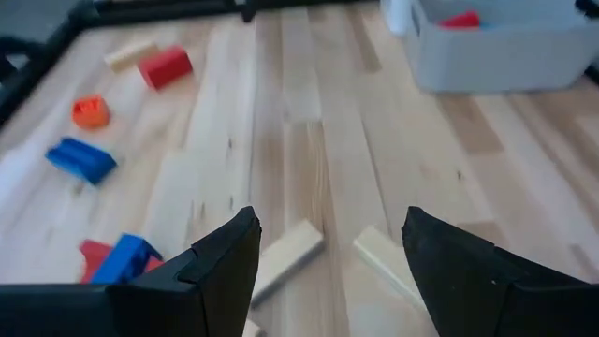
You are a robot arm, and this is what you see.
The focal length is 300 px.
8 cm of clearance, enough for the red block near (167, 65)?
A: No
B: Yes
B

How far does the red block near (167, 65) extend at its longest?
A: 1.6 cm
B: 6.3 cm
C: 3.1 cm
B

